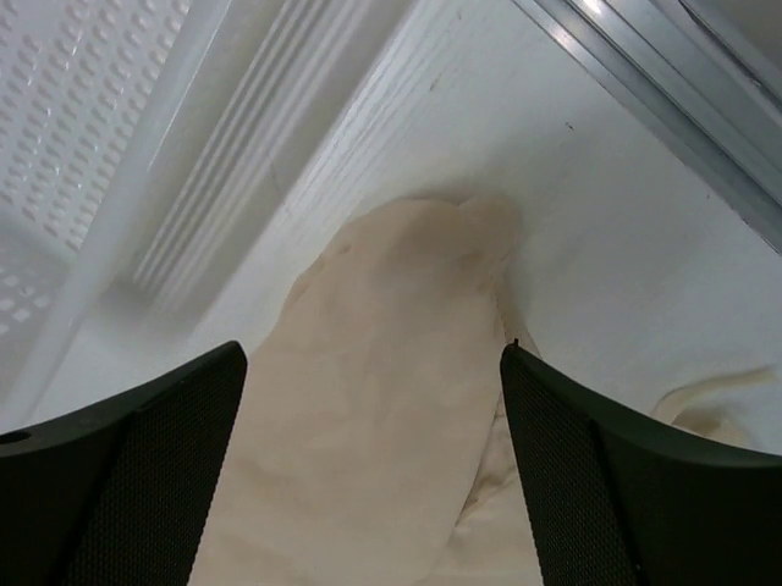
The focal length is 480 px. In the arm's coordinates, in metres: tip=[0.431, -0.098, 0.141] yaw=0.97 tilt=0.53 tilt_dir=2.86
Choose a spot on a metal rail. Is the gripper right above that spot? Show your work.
Metal rail: pixel (684, 86)
Going straight down, the gripper lands at: (421, 246)
Error right in the image ≈ 0.119 m
Error up in the image ≈ 0.081 m
Image right, in the arm's axes = (cos(yaw), sin(yaw)) = (cos(0.97), sin(0.97)) = (0.565, 0.825)
Image up, in the arm's axes = (-sin(yaw), cos(yaw)) = (-0.825, 0.565)
Move = error right × image right + error up × image up = 0.119 × (0.565, 0.825) + 0.081 × (-0.825, 0.565) = (0.000, 0.144) m
Goal = tip + move = (0.431, -0.098) + (0.000, 0.144) = (0.431, 0.046) m
Distance to move = √(0.000² + 0.144²) = 0.144 m
Lined up (within 0.02 m)? 0.144 ≥ 0.02, so no
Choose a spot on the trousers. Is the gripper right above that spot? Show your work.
Trousers: pixel (391, 366)
Going straight down, the gripper lands at: (421, 246)
Error right in the image ≈ -0.017 m
Error up in the image ≈ -0.080 m
Image right, in the arm's axes = (cos(yaw), sin(yaw)) = (cos(0.97), sin(0.97)) = (0.565, 0.825)
Image up, in the arm's axes = (-sin(yaw), cos(yaw)) = (-0.825, 0.565)
Move = error right × image right + error up × image up = -0.017 × (0.565, 0.825) + (-0.080) × (-0.825, 0.565) = (0.056, -0.059) m
Goal = tip + move = (0.431, -0.098) + (0.056, -0.059) = (0.487, -0.157) m
Distance to move = √(0.056² + (-0.059)²) = 0.081 m
Lined up (within 0.02 m)? 0.081 ≥ 0.02, so no
